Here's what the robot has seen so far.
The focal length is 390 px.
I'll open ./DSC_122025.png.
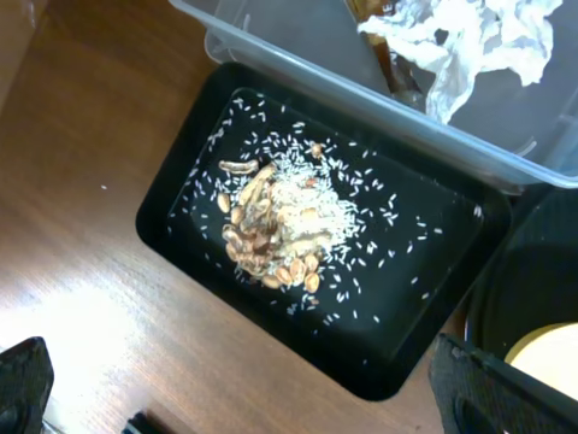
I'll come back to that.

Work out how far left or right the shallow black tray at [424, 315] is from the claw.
My estimate is 149 millimetres to the right.
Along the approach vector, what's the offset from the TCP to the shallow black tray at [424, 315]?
The shallow black tray at [424, 315] is 184 millimetres ahead.
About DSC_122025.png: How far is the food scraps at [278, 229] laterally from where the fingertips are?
32 millimetres to the right, more or less.
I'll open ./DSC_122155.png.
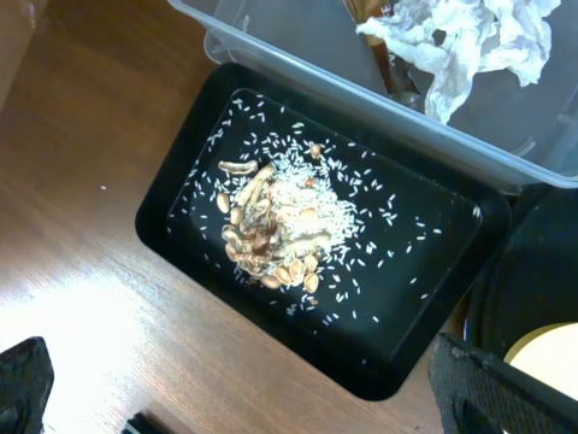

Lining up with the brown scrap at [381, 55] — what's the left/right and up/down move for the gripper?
Approximately 111 millimetres to the right and 51 millimetres up.
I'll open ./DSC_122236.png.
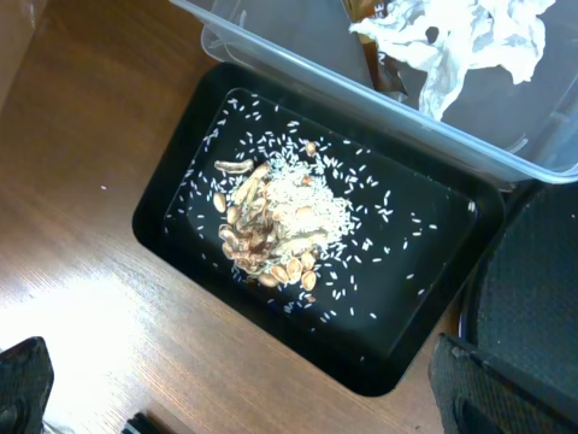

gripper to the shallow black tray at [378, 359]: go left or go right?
I'd say right.
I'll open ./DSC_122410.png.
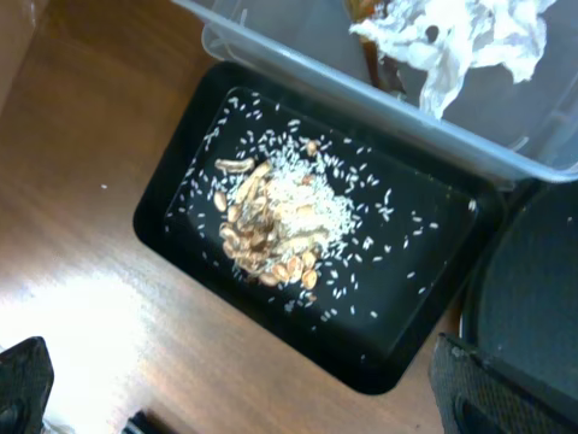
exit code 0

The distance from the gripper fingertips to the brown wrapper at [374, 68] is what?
It measures 307 millimetres.
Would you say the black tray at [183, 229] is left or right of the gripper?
Left.
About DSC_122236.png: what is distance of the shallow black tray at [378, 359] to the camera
Close to 336 millimetres.
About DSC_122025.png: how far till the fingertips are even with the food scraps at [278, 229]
250 millimetres along the approach axis.
